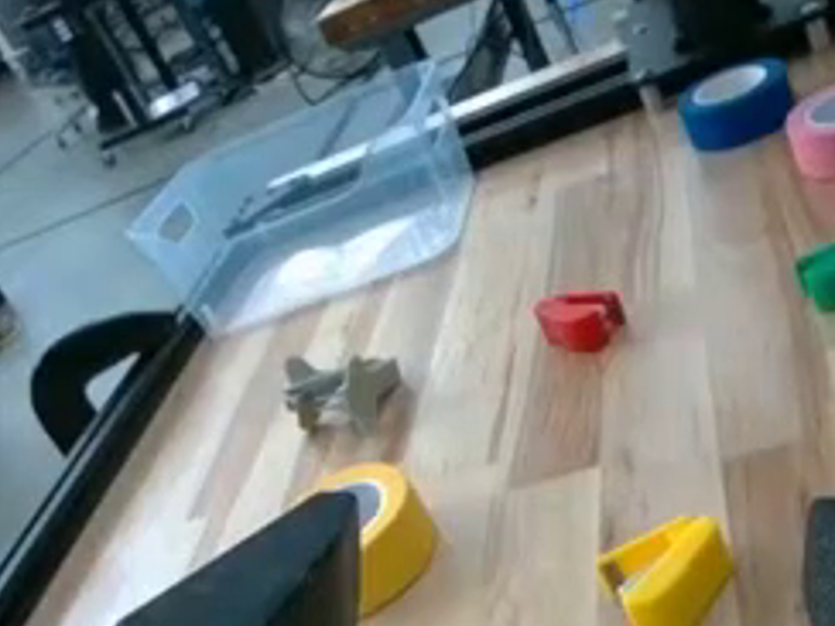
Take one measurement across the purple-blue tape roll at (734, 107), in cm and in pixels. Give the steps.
Real span: about 5.8 cm
Edges: (687, 125), (789, 85)
Span in pixels = sqrt((789 - 687)^2 + (125 - 85)^2) = 110 px
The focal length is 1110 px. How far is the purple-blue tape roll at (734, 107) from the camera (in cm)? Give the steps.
Distance from the camera = focal length * real span / span in pixels = 1110 * 5.8 / 110 = 58.5 cm
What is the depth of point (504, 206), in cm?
68.4
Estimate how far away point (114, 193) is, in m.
4.945
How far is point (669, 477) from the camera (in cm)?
39.1
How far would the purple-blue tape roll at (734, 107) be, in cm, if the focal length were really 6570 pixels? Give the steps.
Distance from the camera = focal length * real span / span in pixels = 6570 * 5.8 / 110 = 346.4 cm
